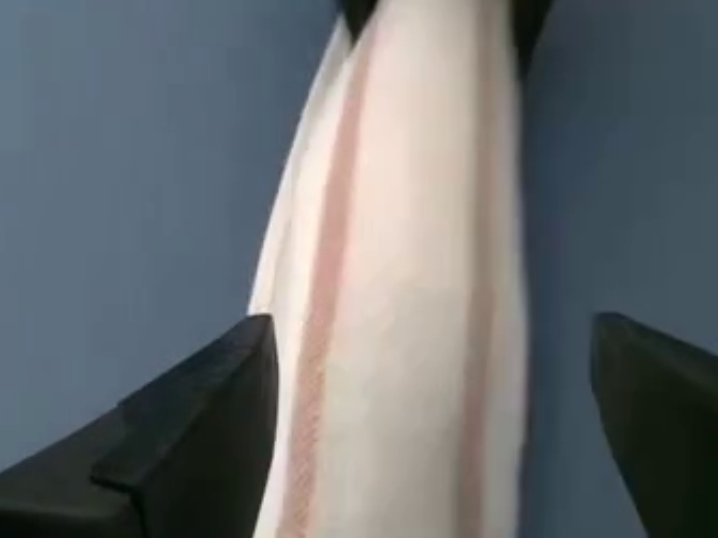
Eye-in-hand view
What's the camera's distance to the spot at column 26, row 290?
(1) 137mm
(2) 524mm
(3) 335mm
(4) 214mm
(4) 214mm
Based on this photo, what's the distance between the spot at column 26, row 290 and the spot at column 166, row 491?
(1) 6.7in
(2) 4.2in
(1) 6.7in
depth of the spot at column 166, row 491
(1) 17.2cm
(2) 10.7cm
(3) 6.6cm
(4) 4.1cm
(3) 6.6cm
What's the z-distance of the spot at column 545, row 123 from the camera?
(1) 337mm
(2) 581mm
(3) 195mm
(3) 195mm
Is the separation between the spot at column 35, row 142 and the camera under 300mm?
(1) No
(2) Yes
(2) Yes
